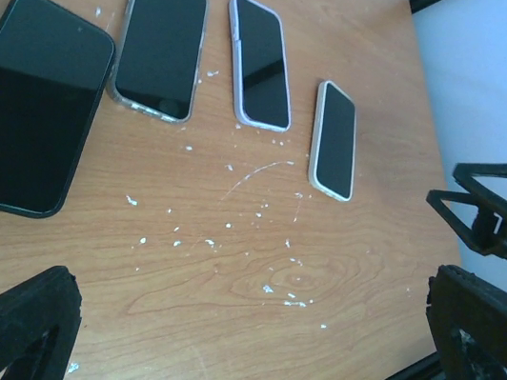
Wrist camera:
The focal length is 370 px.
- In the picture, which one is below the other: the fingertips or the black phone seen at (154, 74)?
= the fingertips
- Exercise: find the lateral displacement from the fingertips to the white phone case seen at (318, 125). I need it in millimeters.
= right by 81
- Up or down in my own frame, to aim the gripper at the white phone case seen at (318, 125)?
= down
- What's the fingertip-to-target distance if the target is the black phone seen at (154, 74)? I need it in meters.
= 0.258
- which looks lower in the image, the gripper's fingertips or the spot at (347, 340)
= the spot at (347, 340)
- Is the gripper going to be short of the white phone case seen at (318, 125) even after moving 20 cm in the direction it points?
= yes
